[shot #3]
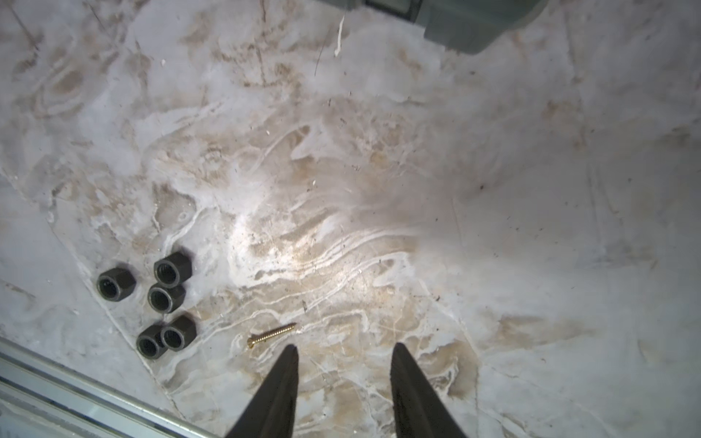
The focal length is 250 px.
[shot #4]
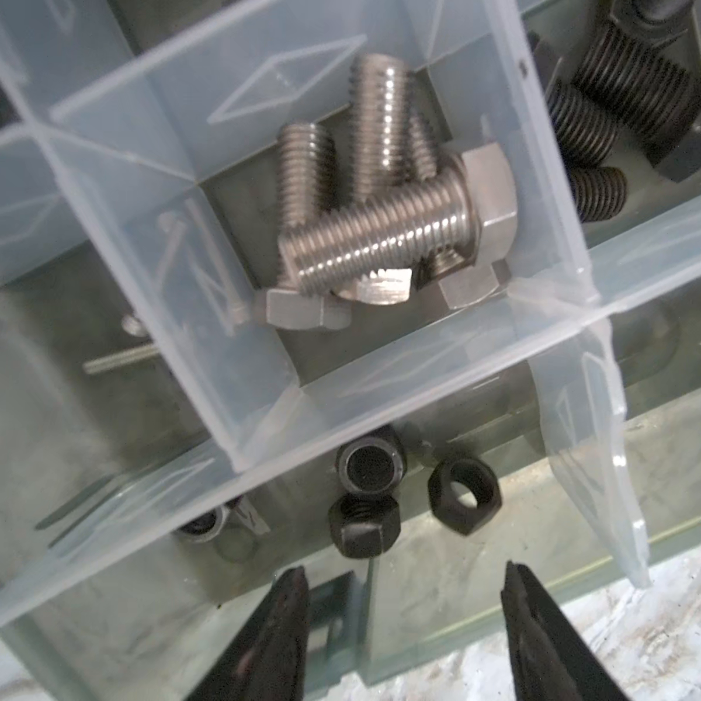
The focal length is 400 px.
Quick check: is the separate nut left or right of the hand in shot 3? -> left
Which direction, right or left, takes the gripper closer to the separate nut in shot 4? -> right
